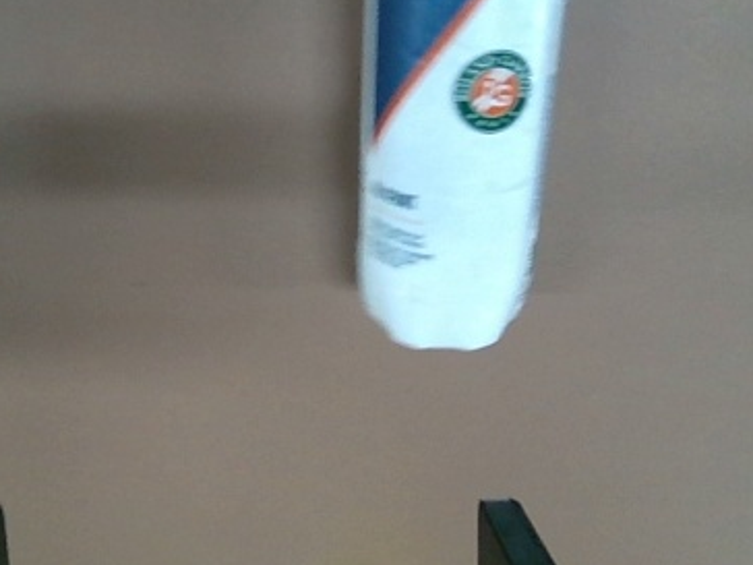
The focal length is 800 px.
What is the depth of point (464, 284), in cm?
31.9
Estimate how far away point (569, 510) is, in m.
0.465
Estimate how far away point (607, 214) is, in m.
0.381
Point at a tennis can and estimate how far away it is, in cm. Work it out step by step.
Position in the image: (468, 73)
Edges: (365, 67), (555, 72)
Apparent size = √((555 - 365)² + (72 - 67)²) = 190 px
Real size ≈ 6.9 cm
Depth = focal length · real size / apparent size = 800 · 6.9 / 190 = 29.1 cm
